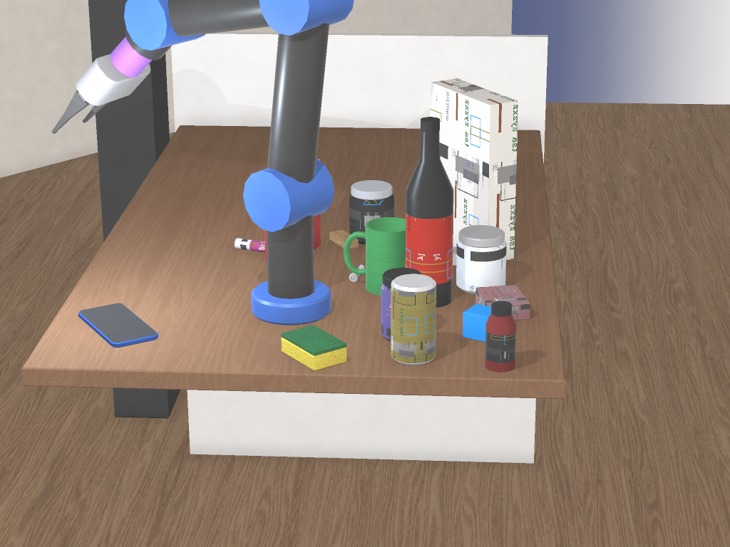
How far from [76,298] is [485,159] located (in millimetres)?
715

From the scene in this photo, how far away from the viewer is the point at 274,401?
3.934 meters

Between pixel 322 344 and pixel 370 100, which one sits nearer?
pixel 322 344

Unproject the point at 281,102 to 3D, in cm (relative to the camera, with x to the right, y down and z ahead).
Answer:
(-12.5, -25.5, 250.8)

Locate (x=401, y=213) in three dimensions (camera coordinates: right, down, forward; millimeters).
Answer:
(68, -112, 3128)

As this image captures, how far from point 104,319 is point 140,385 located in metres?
0.199

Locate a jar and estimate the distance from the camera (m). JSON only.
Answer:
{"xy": [480, 258], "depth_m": 2.705}

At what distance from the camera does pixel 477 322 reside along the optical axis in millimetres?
2541

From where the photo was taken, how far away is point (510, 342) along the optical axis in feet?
7.964

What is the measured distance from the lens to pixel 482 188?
2.832 meters

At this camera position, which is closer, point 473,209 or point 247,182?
point 247,182

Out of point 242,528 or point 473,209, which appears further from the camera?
point 242,528

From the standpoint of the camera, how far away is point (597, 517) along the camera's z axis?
3.697 meters

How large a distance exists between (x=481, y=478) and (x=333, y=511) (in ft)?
1.218

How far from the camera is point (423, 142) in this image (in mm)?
2611

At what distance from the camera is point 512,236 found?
9.429 ft

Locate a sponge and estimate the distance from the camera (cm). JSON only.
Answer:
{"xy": [314, 347], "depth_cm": 245.0}

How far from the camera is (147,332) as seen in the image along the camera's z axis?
8.426 ft

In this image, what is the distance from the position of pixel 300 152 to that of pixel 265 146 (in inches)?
40.53
